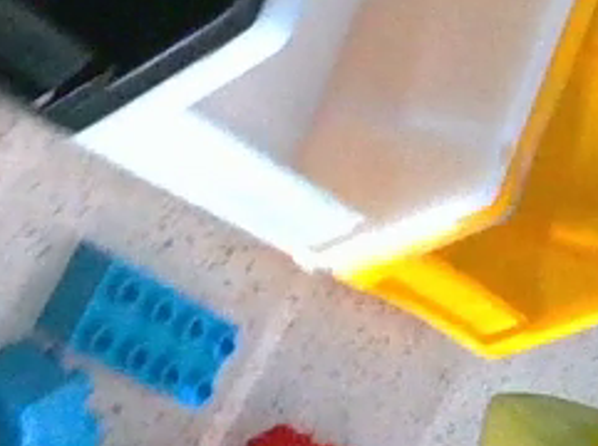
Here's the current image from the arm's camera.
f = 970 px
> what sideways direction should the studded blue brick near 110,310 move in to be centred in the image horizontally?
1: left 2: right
2
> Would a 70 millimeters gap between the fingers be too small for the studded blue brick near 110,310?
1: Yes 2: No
2
